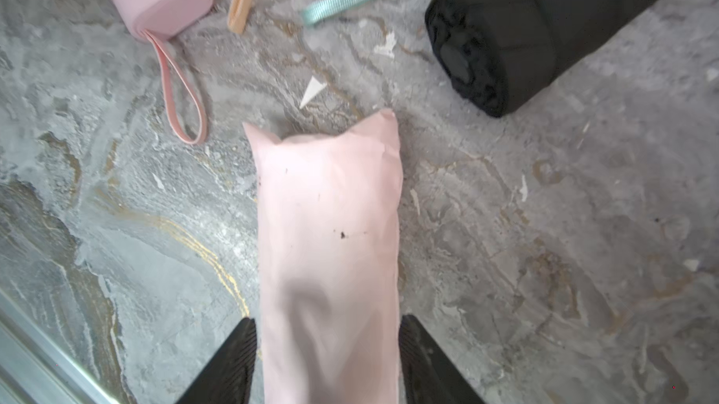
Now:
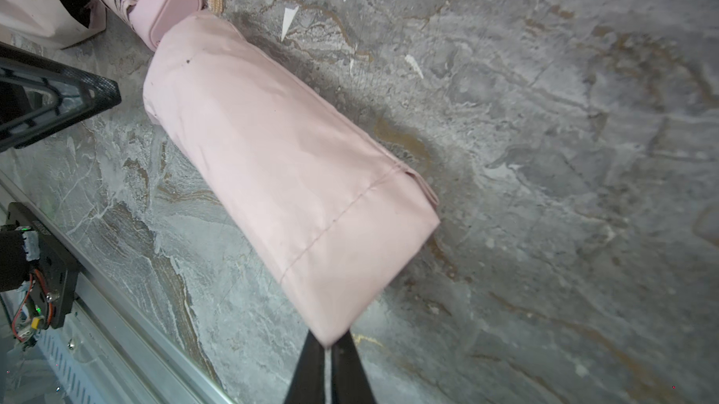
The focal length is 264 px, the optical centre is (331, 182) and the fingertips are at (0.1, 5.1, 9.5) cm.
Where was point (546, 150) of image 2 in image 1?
[484, 308]
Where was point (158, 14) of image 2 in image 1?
[157, 3]
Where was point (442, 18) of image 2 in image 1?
[447, 174]
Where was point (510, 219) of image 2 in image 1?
[448, 347]
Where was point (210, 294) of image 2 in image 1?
[150, 331]
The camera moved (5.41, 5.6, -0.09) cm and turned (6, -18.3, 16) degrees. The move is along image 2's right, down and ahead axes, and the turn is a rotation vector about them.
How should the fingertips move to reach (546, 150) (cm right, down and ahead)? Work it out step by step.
Same point in image 1: (484, 308)
Lens distortion: small, but non-square pixels can throw off triangulation
Depth ≈ 10.1 cm
Right of the camera = (x - centre x) × depth / focal length = (546 - 331) × 10.1 / 264 = 8.2 cm
Down from the camera = (y - centre y) × depth / focal length = (150 - 182) × 10.1 / 264 = -1.2 cm
Offset = (right, down, depth) - fingertips = (8.2, -1.2, 10.1) - (0.1, 5.1, 9.5) = (8.1, -6.3, 0.6) cm
Between the fingers? no
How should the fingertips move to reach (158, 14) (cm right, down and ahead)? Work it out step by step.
Same point in image 1: (157, 3)
Lens distortion: small
Corrected for the turn = (157, 3) rotated by (-6, 18.3, -16) degrees = (235, 96)
Parallax in y = 96 - 14 = 82 px
Pixels from centre = 96 - 182 = -86 px
Depth = (focal length × move down - pixels from centre × move ahead) / parallax = (264 × 5.6 - (-86) × (-0.09)) / 82 = (1478.4 - 7.74) / 82 = 1470.66 / 82 = 17.9 cm
Right of the camera ≈ -11.7 cm
Down from the camera ≈ -10.6 cm
Offset = (right, down, depth) - fingertips = (-11.7, -10.6, 17.9) - (0.1, 5.1, 9.5) = (-11.8, -15.7, 8.4) cm
Between the fingers? no
